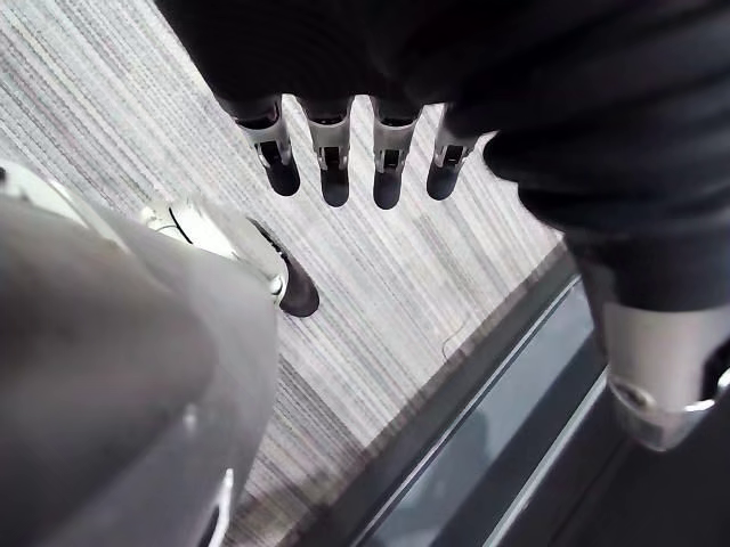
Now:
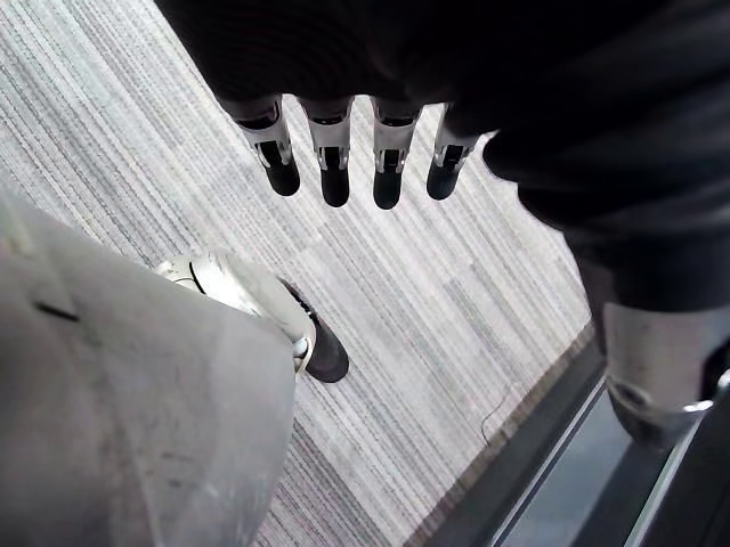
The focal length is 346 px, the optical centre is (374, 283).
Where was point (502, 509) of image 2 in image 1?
[452, 414]
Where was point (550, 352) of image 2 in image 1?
[510, 281]
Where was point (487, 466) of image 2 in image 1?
[446, 379]
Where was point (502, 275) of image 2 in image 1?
[471, 209]
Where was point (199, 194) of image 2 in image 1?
[155, 128]
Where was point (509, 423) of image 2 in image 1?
[467, 343]
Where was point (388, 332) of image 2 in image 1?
[358, 267]
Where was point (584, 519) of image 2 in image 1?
[521, 419]
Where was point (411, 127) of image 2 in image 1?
on the gripper
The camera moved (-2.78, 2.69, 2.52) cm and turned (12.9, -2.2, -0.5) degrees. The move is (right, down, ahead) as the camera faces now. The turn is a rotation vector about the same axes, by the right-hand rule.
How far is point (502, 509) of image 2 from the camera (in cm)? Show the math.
In image 1: (452, 414)
Lens distortion: small
Without the rotation = (452, 414) rotated by (-12.9, 2.2, 0.5) degrees = (475, 516)
Shift in x = 475 − 502 = -27 px
Pixels from centre = 475 − 374 = 101 px
Depth = (focal length × move right − pixels from centre × move ahead) / shift = (346 × (-2.78) − 101 × 2.52) / (-27) = (-961.88 − 254.52) / (-27) = -1216.4 / (-27) = 45.1 cm
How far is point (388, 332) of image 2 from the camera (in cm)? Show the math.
In image 1: (358, 267)
Lens distortion: small
Without the rotation = (358, 267) rotated by (-12.9, 2.2, 0.5) degrees = (371, 345)
Shift in x = 371 − 388 = -17 px
Pixels from centre = 371 − 374 = -3 px
Depth = (focal length × move right − pixels from centre × move ahead) / shift = (346 × (-2.78) − (-3) × 2.52) / (-17) = (-961.88 − (-7.56)) / (-17) = -954.32 / (-17) = 56.1 cm
